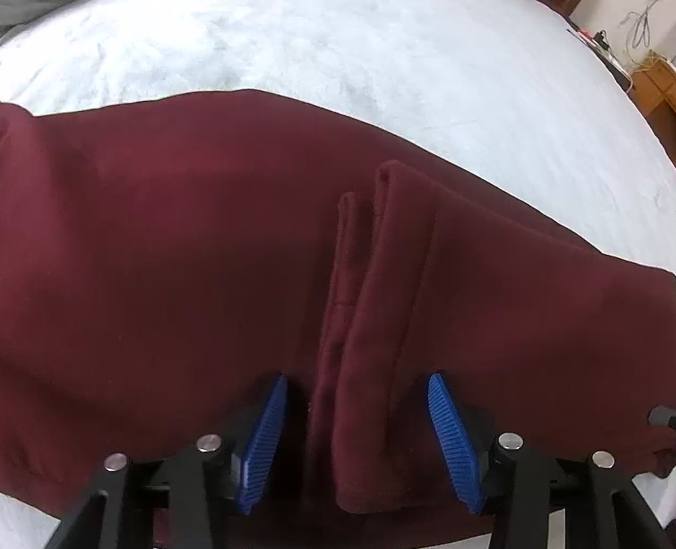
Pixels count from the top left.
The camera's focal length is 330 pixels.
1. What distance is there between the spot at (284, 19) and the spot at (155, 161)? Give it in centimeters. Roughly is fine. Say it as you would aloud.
Twenty-six centimetres.
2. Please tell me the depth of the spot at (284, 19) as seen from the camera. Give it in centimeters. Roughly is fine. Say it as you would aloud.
Twenty-eight centimetres.
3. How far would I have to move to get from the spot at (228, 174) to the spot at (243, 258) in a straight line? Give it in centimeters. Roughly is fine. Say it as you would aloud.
Four centimetres.
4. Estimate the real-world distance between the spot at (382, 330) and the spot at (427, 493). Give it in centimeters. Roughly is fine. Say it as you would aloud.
Seven centimetres.
